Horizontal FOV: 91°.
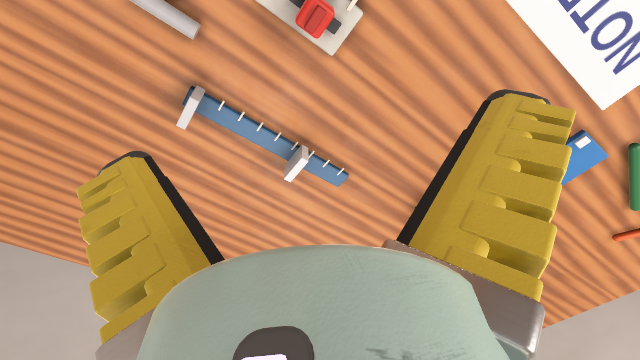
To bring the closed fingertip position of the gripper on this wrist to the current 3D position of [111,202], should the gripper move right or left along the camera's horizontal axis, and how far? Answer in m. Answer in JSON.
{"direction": "left", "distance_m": 0.058}

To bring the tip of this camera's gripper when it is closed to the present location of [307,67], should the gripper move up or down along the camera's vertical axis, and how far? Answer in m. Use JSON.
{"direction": "up", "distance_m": 0.110}

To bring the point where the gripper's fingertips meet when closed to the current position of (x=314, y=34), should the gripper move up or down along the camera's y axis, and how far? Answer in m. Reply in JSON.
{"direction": "up", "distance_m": 0.119}

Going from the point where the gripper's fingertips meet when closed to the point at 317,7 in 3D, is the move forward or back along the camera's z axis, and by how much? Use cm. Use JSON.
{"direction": "forward", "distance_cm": 14.2}

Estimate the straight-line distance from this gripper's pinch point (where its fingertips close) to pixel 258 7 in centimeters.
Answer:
24.1

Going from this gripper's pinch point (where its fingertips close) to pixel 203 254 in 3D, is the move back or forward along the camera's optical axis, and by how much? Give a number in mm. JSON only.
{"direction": "back", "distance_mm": 43}

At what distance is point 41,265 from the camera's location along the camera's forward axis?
3.082 ft

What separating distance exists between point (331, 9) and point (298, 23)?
0.030 metres

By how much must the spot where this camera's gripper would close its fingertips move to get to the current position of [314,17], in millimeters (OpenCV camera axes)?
(-3, -126, 146)

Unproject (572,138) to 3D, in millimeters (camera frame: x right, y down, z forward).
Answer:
(320, -53, 401)

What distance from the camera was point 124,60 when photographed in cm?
32.4

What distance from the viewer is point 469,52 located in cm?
33.0

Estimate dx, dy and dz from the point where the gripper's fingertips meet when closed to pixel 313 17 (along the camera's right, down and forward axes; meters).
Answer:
(-0.004, -0.126, 0.146)

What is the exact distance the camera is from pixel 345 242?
1.743 feet

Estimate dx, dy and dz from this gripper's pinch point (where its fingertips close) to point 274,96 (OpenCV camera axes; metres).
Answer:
(-0.049, -0.085, 0.237)

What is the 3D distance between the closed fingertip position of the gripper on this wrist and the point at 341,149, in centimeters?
29.1

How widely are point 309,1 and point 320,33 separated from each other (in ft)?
0.087

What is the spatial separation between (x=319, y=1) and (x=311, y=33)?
0.025 m

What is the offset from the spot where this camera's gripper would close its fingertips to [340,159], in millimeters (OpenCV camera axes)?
(29, -18, 298)

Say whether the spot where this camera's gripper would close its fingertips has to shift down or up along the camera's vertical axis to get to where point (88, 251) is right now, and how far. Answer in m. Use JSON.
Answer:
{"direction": "down", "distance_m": 0.026}
